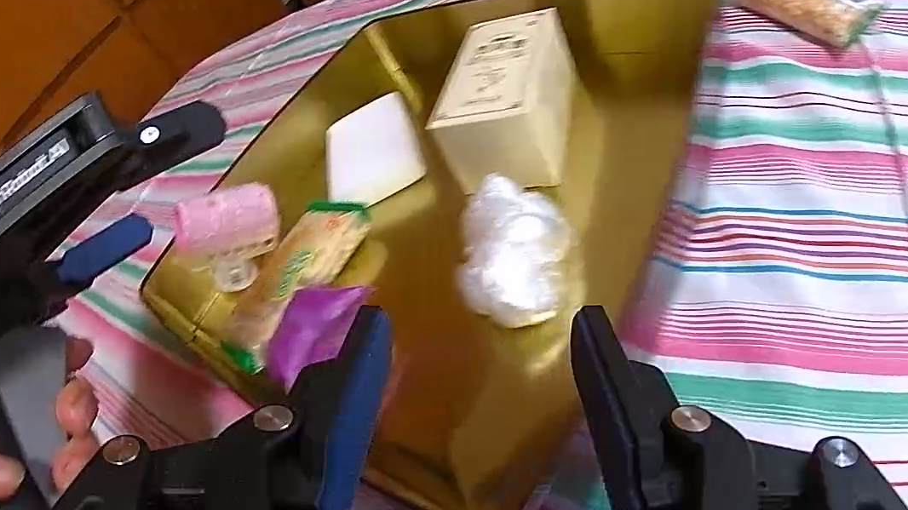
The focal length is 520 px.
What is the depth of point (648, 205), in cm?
23.3
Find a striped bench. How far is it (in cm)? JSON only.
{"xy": [876, 266], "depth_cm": 15.9}
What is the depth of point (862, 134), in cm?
20.2
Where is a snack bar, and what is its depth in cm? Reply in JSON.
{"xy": [803, 6], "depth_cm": 25.8}
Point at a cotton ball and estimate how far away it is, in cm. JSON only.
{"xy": [514, 253], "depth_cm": 19.8}
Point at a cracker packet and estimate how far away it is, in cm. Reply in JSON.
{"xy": [313, 257], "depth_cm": 25.9}
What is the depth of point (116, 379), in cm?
30.6
